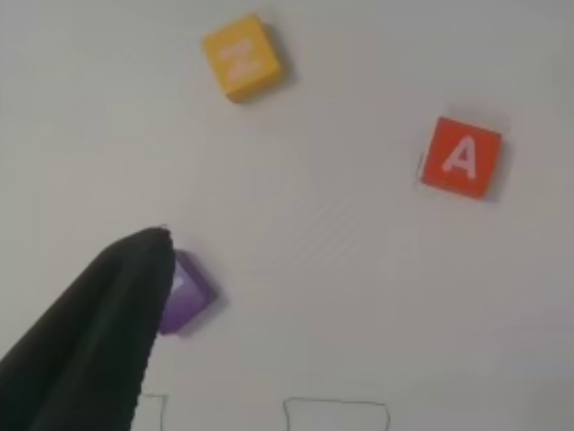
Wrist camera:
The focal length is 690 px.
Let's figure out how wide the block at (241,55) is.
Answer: 1.1 inches
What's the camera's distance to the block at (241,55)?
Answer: 12.4 inches
